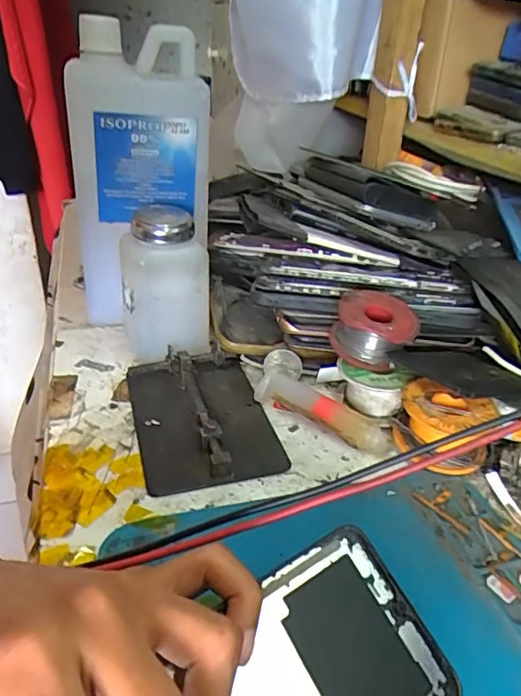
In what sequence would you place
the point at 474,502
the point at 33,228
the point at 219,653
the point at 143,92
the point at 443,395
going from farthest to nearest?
the point at 33,228 → the point at 143,92 → the point at 443,395 → the point at 474,502 → the point at 219,653

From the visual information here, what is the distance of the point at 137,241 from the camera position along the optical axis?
13.97 inches

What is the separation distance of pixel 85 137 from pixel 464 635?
36.3 cm

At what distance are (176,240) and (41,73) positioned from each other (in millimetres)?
1054

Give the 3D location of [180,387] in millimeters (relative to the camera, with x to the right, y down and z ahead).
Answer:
(-54, 26, 360)

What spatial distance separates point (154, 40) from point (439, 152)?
9.84 inches

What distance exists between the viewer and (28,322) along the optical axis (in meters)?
1.471

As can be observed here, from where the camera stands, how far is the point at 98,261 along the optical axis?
40.5 cm

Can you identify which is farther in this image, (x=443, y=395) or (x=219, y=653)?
(x=443, y=395)

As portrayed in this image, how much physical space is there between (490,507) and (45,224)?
52.07 inches

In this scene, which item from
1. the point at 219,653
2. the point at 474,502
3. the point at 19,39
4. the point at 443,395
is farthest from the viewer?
the point at 19,39

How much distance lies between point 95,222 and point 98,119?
0.231 ft

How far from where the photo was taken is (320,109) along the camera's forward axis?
45.8 cm

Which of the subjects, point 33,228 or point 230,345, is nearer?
point 230,345

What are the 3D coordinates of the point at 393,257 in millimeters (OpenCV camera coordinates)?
(101, -68, 404)

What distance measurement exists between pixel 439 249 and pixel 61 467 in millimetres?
286

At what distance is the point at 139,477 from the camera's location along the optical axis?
289mm

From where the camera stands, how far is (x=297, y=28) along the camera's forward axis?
45.1 cm

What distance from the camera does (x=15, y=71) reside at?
1.144 metres

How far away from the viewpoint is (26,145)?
1.229 meters

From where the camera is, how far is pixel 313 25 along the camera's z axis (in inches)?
18.41

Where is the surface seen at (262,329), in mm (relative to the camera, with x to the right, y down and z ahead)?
(2, -14, 410)
